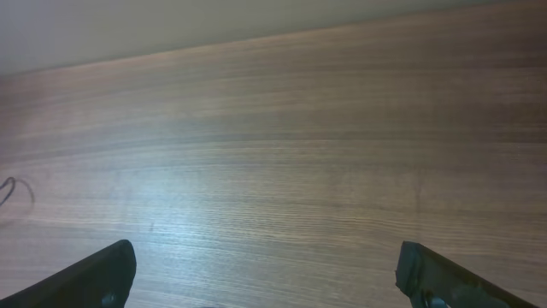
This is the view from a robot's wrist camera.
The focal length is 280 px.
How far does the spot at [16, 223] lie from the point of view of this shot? around 0.503 meters
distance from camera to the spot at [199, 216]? around 0.414 meters
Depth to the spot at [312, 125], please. around 0.429 meters
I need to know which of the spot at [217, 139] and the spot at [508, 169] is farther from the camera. the spot at [217, 139]
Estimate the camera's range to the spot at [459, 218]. around 0.323 meters
